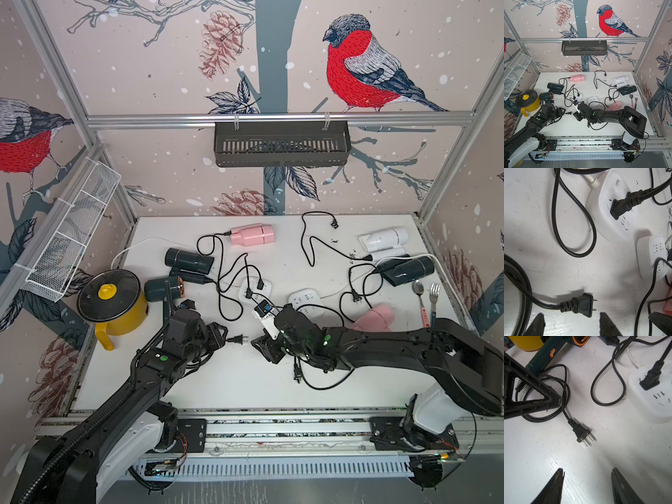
> Is it a move to the right to line the TCP up with the loose black plug at x=582, y=306? Yes or no?
Yes
> Along the approach axis, how far is the loose black plug at x=582, y=306 ahead of the jaws in cm?
4.4 cm
